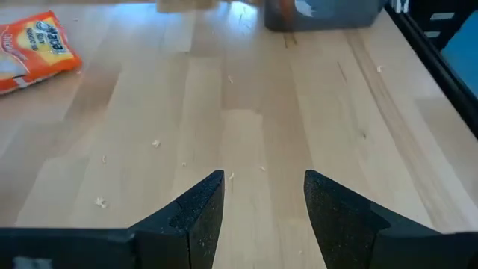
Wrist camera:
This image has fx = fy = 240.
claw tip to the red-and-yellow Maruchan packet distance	37.0 cm
